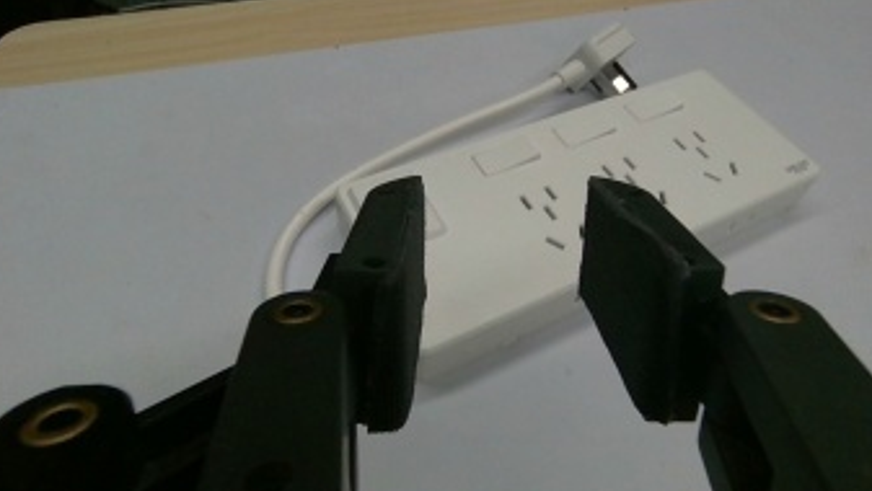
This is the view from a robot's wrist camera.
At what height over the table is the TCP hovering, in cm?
11.8 cm
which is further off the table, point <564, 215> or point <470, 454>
point <564, 215>
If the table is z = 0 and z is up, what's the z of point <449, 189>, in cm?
2.4 cm
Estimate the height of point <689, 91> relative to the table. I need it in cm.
2.4 cm
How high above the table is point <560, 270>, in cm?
2.3 cm
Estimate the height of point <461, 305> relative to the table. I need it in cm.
2.3 cm
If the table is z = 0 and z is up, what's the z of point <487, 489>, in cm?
0.0 cm
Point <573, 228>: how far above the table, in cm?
2.4 cm
